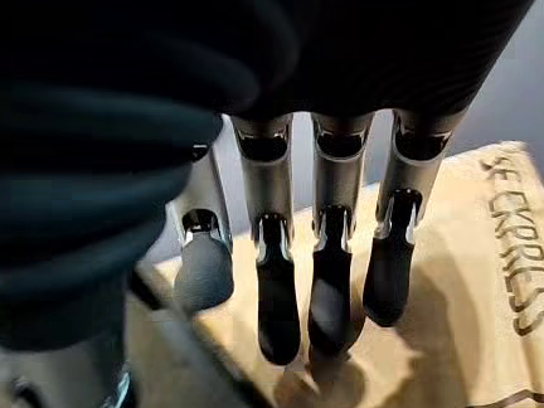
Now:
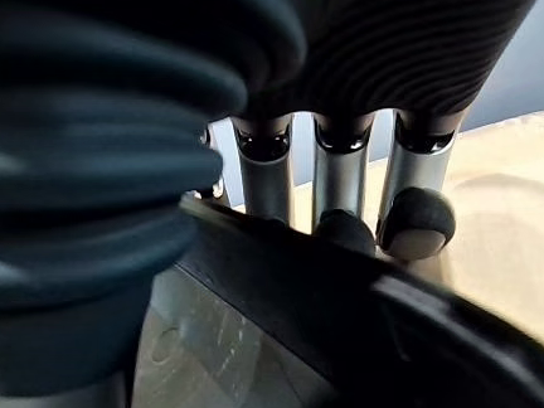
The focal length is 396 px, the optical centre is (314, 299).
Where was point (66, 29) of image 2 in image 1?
on the gripper
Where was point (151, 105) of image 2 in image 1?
on the gripper
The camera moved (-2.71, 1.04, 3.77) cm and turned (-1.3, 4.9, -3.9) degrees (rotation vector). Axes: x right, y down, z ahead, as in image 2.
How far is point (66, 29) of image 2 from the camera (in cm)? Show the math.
In image 1: it moves with the camera, so can't triangulate
Depth ≈ 4.1 cm
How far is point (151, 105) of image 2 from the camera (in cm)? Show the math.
In image 1: it moves with the camera, so can't triangulate
Depth ≈ 5.2 cm
